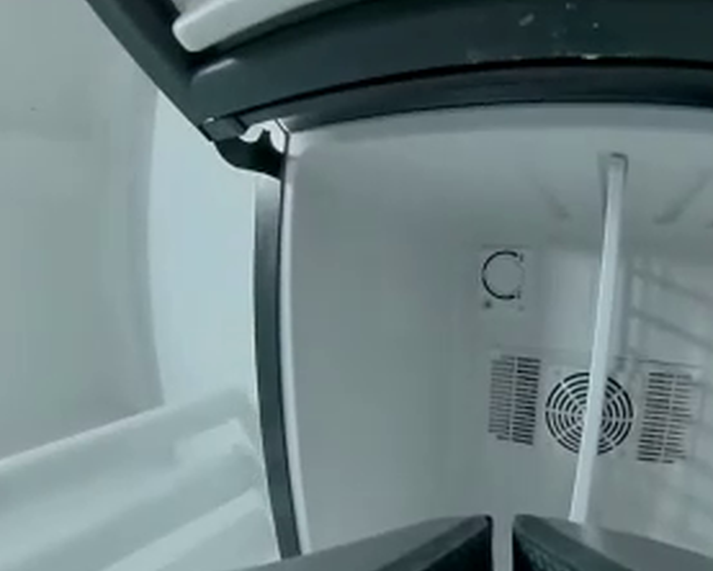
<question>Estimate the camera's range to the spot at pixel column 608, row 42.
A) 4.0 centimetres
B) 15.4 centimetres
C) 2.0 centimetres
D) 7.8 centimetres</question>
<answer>D</answer>
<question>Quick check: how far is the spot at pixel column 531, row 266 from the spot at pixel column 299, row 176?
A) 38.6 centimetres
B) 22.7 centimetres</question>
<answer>B</answer>
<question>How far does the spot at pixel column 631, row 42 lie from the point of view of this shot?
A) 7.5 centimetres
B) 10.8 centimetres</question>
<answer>A</answer>
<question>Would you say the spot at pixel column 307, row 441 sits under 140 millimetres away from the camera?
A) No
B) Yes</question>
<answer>A</answer>
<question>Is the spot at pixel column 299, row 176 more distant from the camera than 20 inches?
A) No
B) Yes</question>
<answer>A</answer>
